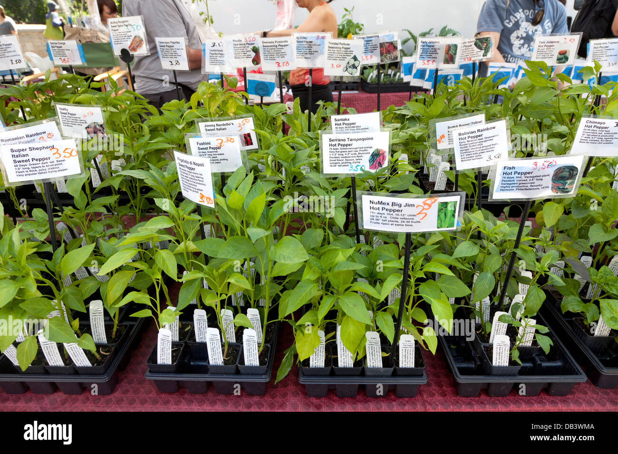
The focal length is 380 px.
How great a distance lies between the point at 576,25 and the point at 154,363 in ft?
11.3

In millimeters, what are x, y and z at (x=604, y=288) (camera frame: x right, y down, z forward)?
(863, 178, 1119)

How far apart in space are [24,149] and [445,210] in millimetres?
1080

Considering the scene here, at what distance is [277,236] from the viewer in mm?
1283

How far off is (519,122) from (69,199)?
2.03m

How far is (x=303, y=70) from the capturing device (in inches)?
97.7

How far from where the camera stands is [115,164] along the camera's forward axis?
1592mm

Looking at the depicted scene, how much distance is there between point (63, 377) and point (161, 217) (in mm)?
577

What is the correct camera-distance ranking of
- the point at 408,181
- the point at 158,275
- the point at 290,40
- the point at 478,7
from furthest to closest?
the point at 478,7 → the point at 290,40 → the point at 408,181 → the point at 158,275

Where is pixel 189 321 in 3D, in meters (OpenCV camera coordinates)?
(-0.40, 0.32, 1.30)

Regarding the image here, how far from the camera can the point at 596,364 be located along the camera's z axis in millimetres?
1125

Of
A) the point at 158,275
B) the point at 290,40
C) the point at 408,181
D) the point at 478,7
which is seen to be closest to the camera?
the point at 158,275

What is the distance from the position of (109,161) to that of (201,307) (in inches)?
31.7

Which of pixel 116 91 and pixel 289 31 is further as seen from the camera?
pixel 289 31

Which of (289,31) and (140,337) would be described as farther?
(289,31)

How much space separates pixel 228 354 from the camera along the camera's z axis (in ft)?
3.75

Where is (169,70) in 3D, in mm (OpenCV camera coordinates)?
(-876, -987, 2414)

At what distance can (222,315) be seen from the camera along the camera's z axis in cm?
111

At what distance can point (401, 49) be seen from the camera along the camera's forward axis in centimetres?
454

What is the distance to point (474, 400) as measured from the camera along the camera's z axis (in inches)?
43.8

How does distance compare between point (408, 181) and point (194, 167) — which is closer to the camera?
point (194, 167)

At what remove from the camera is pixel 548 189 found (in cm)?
96

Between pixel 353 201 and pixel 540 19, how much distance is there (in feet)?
7.01
